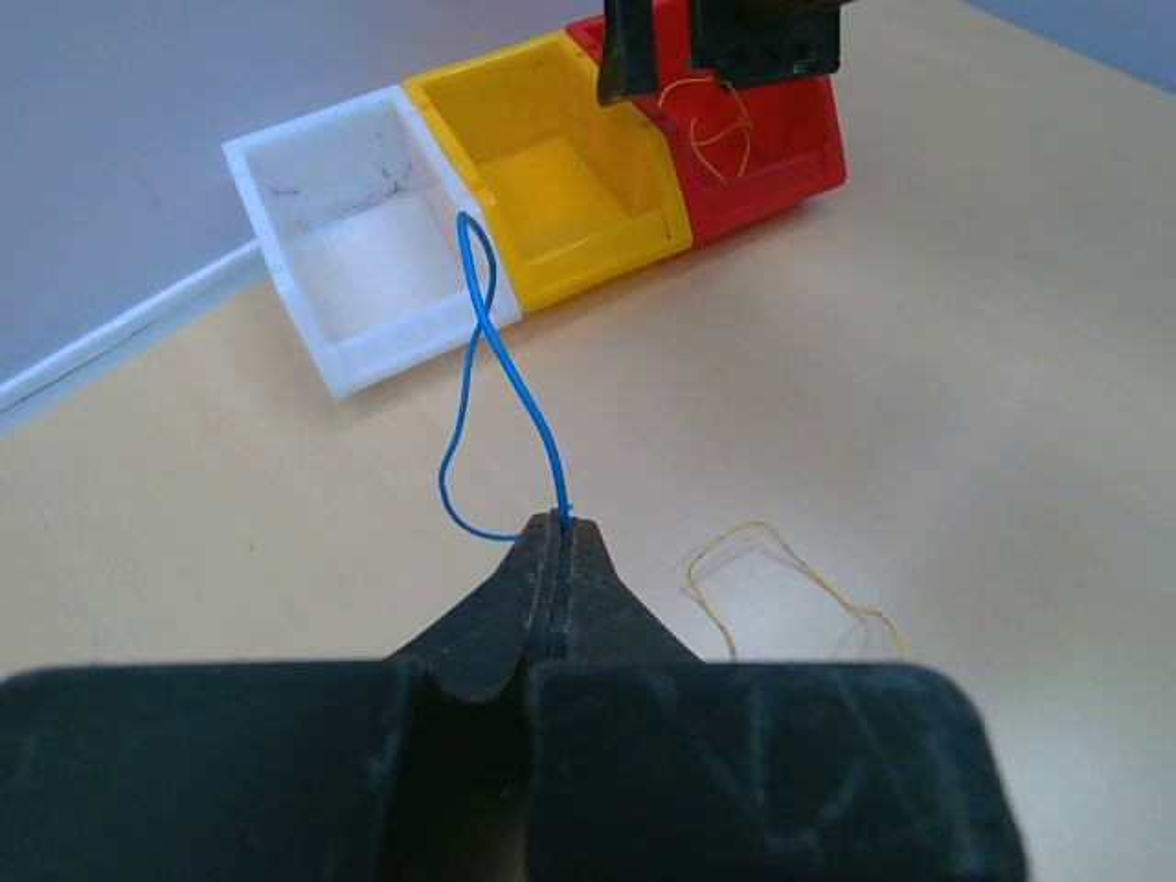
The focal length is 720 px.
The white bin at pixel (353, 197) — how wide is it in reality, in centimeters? about 12cm
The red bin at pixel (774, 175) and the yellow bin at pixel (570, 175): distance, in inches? about 6in
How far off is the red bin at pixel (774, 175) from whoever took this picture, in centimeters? about 45cm
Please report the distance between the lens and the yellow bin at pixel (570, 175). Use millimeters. about 525mm
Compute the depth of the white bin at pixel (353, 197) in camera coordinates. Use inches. about 20in
